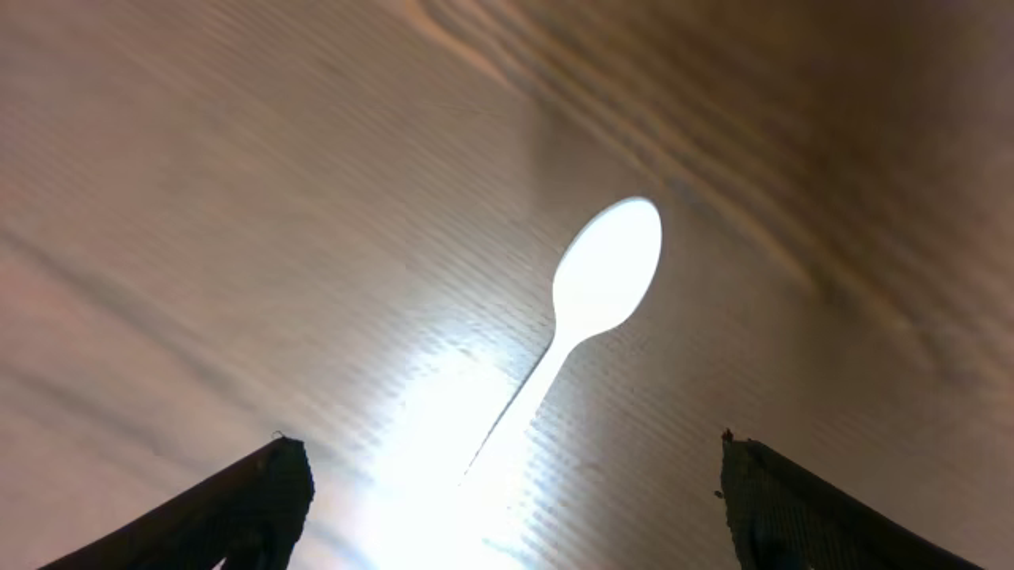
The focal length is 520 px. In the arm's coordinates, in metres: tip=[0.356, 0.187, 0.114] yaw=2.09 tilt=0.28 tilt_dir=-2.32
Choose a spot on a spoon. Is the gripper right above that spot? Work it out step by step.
Spoon: at (607, 266)
Going straight down, the gripper lands at: (533, 309)
Error right in the picture ≈ 0.029 m
Error up in the picture ≈ 0.019 m
Picture right, in the arm's axes = (cos(yaw), sin(yaw)) = (cos(2.09), sin(2.09)) = (-0.496, 0.868)
Picture up, in the arm's axes = (-sin(yaw), cos(yaw)) = (-0.868, -0.496)
Move = error right × picture right + error up × picture up = 0.029 × (-0.496, 0.868) + 0.019 × (-0.868, -0.496) = (-0.031, 0.016) m
Target = tip + move = (0.356, 0.187) + (-0.031, 0.016) = (0.325, 0.203) m
Length of the move = √((-0.031)² + 0.016²) = 0.035 m
Lined up (within 0.02 m)? 0.035 ≥ 0.02, so no
